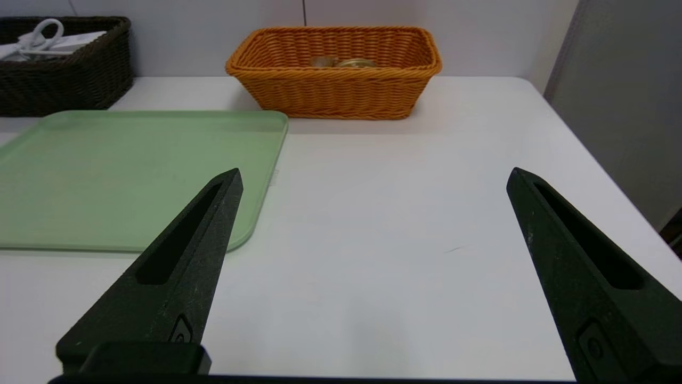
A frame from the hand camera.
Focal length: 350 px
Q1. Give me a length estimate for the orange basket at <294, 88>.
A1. 0.270 m

